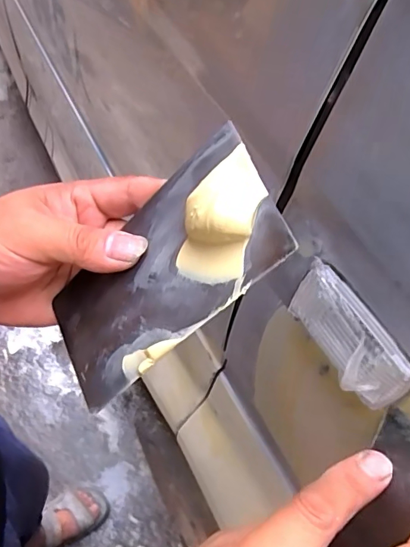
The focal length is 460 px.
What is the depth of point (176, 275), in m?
0.212
